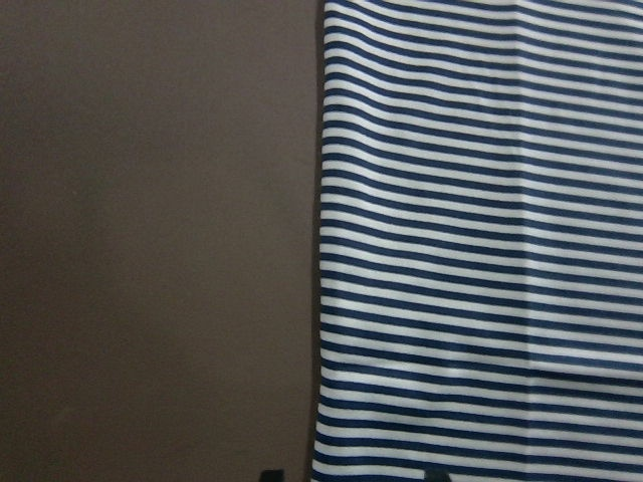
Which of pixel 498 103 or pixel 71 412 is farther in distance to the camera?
pixel 498 103

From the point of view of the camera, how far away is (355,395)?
0.170 metres

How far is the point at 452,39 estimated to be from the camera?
7.74 inches

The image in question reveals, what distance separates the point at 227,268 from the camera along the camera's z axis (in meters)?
0.177

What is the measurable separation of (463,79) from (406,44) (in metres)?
0.028

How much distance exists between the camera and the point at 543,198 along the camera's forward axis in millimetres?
185

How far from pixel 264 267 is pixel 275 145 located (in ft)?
0.160

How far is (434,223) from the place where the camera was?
7.15 inches

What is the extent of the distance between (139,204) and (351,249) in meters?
0.083

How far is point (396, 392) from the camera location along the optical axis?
0.563 ft

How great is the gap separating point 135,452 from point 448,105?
0.178m

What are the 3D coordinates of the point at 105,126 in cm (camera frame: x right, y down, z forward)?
(-8.4, -4.6, 18.2)

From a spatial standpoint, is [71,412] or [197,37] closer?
[71,412]

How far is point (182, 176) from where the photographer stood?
0.594 ft

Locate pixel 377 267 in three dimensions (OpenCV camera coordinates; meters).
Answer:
(0.021, 0.009, 0.177)

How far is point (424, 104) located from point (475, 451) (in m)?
0.134

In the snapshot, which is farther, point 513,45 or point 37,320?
point 513,45

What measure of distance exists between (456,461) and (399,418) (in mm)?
25

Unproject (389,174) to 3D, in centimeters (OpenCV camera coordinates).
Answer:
(2.7, -2.7, 18.4)

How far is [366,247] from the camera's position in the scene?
0.583ft

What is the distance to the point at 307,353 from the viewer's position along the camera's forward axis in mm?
175
